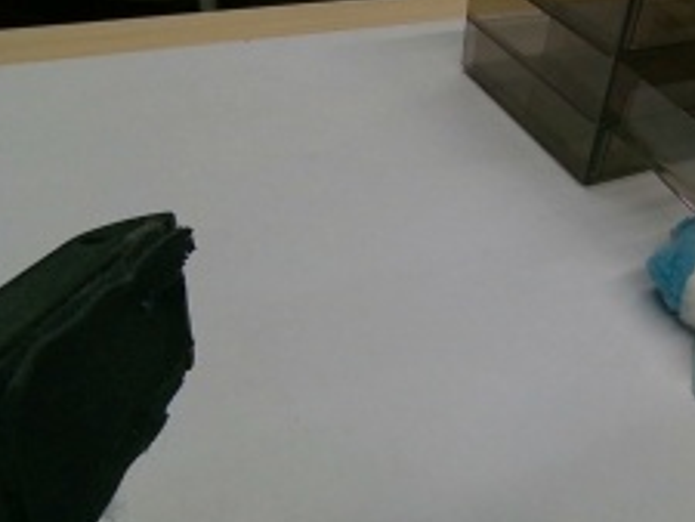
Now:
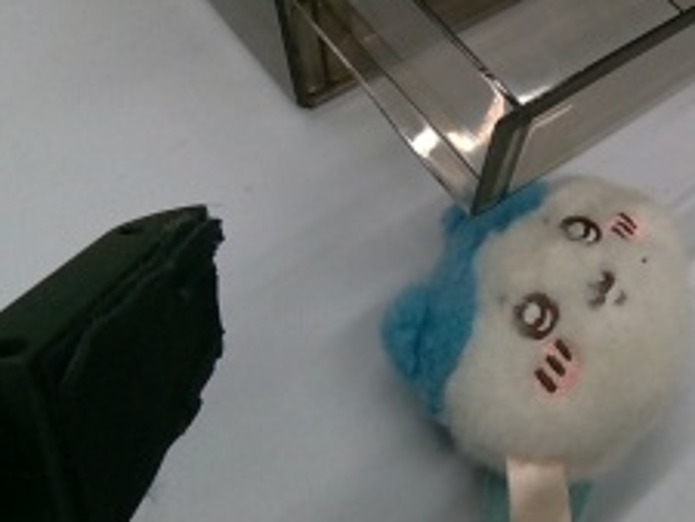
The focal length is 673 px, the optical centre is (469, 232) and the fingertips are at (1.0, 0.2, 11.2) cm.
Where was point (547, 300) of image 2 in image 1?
out of view
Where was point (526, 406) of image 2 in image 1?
out of view
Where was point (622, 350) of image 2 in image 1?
out of view
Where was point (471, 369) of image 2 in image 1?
out of view
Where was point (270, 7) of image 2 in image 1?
[592, 126]
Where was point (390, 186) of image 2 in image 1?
[637, 225]
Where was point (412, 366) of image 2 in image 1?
[669, 273]
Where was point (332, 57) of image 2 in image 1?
[611, 158]
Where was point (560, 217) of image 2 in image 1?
out of view
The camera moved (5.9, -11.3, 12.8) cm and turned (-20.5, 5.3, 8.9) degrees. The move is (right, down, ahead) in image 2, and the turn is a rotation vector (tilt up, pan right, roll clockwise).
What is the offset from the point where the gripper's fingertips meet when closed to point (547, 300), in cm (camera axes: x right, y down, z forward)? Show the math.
Match in image 1: out of view, so can't triangulate
Estimated depth ~ 12.2 cm
Right of the camera = (x - centre x) * depth / focal length = (547 - 469) * 12.2 / 673 = 1.4 cm
Down from the camera = (y - centre y) * depth / focal length = (300 - 232) * 12.2 / 673 = 1.2 cm
From the fingertips = (right, down, depth) - fingertips = (1.4, 1.2, 12.2) - (1.0, 0.2, 11.2) = (0.4, 1.0, 1.0) cm
If I closed now, would that point be between the fingertips? maybe
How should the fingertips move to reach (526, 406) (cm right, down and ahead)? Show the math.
Match in image 1: out of view, so can't triangulate
Estimated depth ~ 11.7 cm
Right of the camera = (x - centre x) * depth / focal length = (526 - 469) * 11.7 / 673 = 1.0 cm
Down from the camera = (y - centre y) * depth / focal length = (406 - 232) * 11.7 / 673 = 3.0 cm
From the fingertips = (right, down, depth) - fingertips = (1.0, 3.0, 11.7) - (1.0, 0.2, 11.2) = (0.0, 2.8, 0.5) cm
If I closed now, would that point be between the fingertips? no
